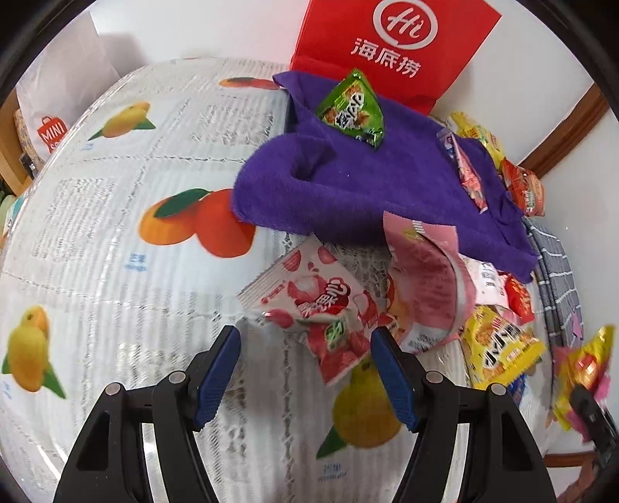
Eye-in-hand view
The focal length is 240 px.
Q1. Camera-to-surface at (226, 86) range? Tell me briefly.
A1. Depth: 0.225 m.

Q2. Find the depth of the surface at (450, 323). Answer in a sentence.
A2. I'd estimate 0.114 m.

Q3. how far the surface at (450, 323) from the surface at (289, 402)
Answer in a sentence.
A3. I get 0.100 m.

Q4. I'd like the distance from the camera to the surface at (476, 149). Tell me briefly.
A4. Close to 0.278 m.

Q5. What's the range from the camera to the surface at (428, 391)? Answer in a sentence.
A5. The camera is 0.066 m from the surface at (428, 391).

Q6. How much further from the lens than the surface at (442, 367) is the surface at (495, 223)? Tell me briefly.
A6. 0.102 m more distance.

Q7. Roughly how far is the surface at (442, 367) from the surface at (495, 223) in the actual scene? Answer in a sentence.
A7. My estimate is 0.235 m.

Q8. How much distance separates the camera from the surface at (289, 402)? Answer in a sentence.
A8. It's about 0.114 m away.

